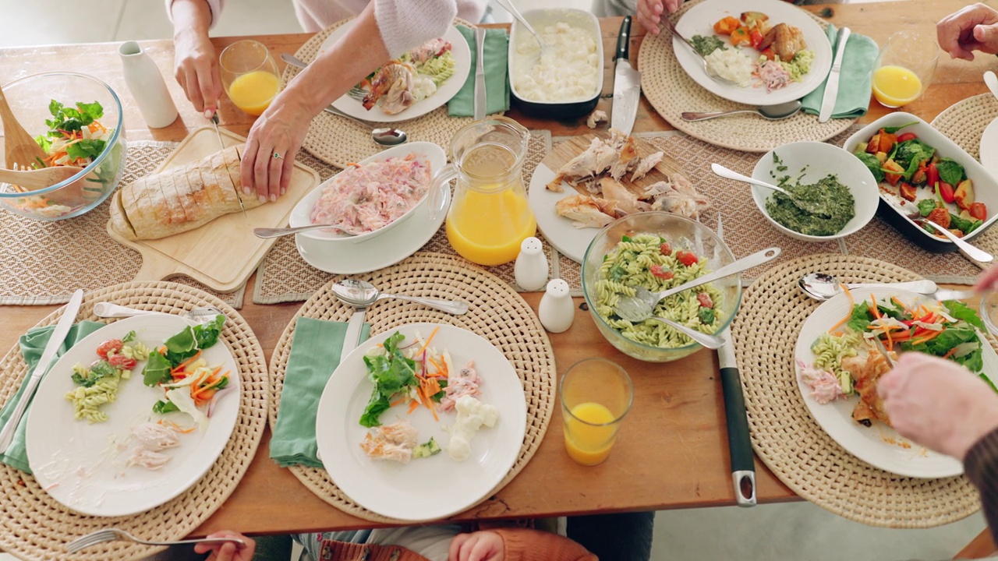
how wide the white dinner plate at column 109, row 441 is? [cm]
Around 27.5 centimetres across.

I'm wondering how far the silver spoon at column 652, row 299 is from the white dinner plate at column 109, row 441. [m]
Close to 0.685 metres.

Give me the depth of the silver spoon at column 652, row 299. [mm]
929 millimetres or so.

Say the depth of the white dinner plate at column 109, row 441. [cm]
The depth is 88.7 centimetres.

